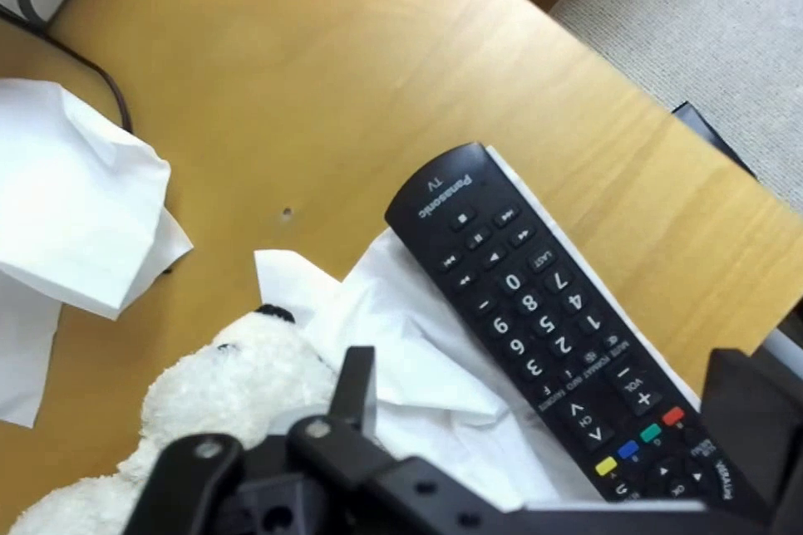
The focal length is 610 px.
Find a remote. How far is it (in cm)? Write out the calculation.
Location: (596, 380)
Opposite edges: (524, 395), (625, 315)
Apparent size = sqrt((625 - 524)^2 + (395 - 315)^2) = 129 px
Physical size: about 5.0 cm
Depth = focal length * physical size / apparent size = 610 * 5.0 / 129 = 23.6 cm
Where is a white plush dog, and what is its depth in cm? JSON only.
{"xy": [256, 375], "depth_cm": 21.0}
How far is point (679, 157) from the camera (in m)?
0.260
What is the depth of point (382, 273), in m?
0.264
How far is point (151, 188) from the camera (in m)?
0.261
